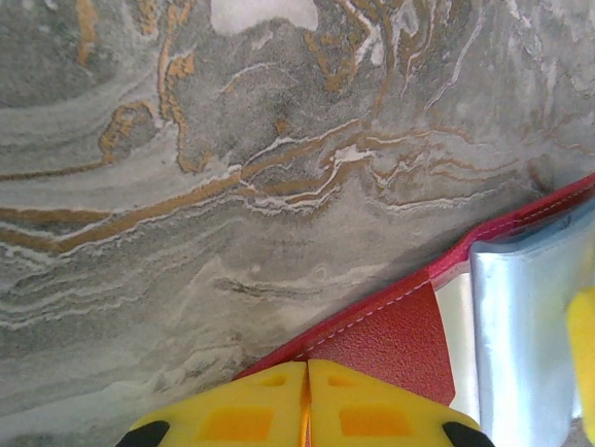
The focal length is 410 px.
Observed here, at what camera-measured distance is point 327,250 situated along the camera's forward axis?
9.2 centimetres

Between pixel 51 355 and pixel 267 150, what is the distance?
50 mm

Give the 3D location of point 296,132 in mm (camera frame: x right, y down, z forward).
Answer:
(0, -18, 80)

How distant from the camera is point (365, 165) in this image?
3.63 inches

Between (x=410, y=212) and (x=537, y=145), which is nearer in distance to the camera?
(x=410, y=212)

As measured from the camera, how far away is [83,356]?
67mm

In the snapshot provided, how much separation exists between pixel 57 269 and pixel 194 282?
2.3 centimetres

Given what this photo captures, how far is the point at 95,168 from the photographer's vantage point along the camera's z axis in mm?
61

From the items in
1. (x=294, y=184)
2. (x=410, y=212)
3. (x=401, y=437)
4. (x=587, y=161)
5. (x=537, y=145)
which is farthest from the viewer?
(x=587, y=161)

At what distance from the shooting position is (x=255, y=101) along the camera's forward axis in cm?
7.4

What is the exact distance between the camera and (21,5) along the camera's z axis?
52 mm

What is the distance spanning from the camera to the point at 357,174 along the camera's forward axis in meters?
0.092

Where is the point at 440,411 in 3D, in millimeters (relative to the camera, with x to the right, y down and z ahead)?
(23, 31, 65)

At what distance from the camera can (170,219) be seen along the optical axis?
70mm

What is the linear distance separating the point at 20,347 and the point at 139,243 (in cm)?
2.3

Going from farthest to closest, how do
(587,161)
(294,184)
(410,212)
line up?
(587,161)
(410,212)
(294,184)

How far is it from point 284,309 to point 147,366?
30mm

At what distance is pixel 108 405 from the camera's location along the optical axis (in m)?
0.071

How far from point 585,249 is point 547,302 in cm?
2.2

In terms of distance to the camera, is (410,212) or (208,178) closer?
(208,178)

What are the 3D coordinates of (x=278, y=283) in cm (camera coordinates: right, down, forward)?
(-0.4, 1.3, 8.6)

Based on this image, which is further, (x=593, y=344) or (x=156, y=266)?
(x=593, y=344)

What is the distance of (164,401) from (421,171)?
79 mm
